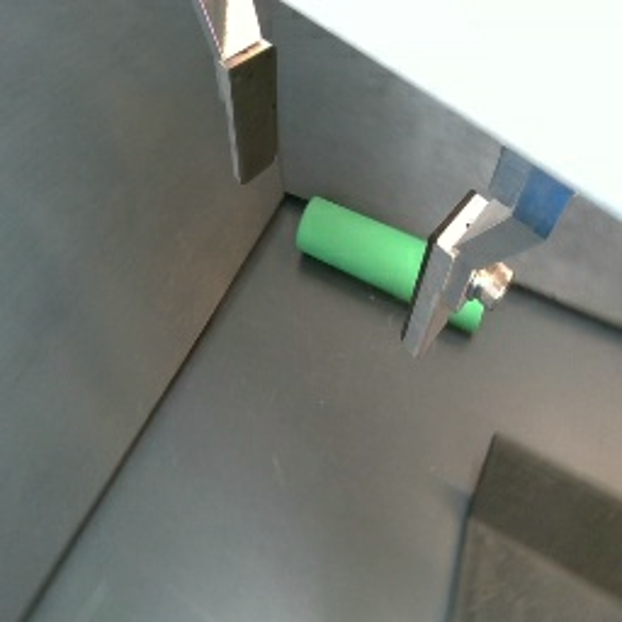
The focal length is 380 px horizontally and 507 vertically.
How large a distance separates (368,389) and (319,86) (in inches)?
8.33

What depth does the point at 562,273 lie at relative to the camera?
0.286 metres

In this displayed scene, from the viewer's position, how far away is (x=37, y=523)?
0.216 meters

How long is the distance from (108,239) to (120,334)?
0.049m

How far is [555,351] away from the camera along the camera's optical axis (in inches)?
10.99

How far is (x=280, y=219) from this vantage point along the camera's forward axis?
35.7cm

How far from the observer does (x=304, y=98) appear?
35.0 centimetres

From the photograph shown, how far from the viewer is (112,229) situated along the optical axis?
0.258m

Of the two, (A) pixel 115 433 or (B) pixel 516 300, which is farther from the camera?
(B) pixel 516 300

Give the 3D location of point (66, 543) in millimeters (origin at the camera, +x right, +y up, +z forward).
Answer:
(-141, -103, 225)

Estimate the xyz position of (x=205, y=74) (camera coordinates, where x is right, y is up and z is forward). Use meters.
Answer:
(-0.082, 0.151, 0.317)

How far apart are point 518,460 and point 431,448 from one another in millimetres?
54

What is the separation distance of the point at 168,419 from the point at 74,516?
6.9cm

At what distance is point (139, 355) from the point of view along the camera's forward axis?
262 millimetres

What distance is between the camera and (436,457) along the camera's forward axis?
0.247 m

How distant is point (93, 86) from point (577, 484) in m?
0.348

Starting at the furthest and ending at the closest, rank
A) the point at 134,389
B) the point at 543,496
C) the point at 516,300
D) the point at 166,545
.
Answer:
the point at 516,300, the point at 134,389, the point at 166,545, the point at 543,496

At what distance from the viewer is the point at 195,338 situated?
29.0cm

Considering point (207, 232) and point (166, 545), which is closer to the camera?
point (166, 545)

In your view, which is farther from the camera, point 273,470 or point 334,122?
point 334,122

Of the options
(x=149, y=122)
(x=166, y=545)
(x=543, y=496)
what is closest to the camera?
(x=543, y=496)

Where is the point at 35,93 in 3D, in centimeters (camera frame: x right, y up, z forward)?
(-16.8, 10.3, 23.5)

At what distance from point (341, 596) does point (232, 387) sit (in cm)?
12.6
